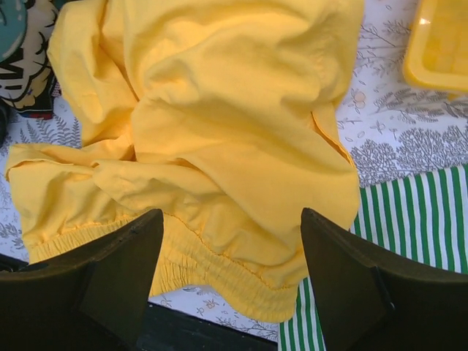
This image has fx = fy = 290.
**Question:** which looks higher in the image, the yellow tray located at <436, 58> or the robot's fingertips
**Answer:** the yellow tray located at <436, 58>

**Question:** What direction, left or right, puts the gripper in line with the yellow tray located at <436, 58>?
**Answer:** right

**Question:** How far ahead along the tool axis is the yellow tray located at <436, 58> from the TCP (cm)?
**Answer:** 16.8

